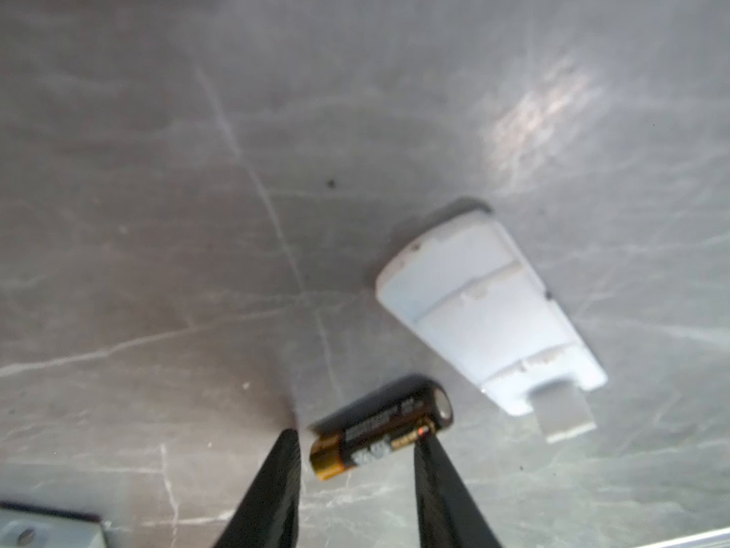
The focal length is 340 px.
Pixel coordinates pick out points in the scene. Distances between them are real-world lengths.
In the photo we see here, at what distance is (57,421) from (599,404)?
155 millimetres

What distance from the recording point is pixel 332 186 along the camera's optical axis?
0.177 ft

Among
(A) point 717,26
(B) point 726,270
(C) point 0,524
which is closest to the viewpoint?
(A) point 717,26

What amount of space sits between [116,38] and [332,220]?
1.44 inches

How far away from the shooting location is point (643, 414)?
0.09 m

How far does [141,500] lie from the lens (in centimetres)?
13.9

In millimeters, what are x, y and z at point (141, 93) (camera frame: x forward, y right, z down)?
(46, -31, -24)

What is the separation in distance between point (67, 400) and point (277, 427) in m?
0.06

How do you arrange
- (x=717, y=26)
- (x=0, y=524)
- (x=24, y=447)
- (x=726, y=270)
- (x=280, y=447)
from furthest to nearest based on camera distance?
(x=0, y=524)
(x=24, y=447)
(x=280, y=447)
(x=726, y=270)
(x=717, y=26)

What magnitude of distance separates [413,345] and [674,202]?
0.05 meters

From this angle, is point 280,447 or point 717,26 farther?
point 280,447

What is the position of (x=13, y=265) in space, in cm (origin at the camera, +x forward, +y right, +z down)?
(6.5, -6.8, -0.2)

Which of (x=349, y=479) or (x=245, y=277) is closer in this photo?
(x=245, y=277)

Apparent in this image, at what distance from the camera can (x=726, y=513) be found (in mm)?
138

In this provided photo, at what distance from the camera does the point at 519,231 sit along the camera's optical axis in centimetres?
5.8

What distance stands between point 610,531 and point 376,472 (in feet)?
0.38

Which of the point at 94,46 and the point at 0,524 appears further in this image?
the point at 0,524

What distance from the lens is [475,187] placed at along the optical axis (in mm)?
54

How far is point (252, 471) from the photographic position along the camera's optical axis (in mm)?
121

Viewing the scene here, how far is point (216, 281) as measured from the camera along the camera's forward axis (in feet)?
0.22

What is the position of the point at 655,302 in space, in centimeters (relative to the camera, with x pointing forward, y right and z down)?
(6.9, 5.9, 0.5)

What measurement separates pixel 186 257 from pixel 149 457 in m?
0.09

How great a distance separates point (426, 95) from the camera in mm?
45
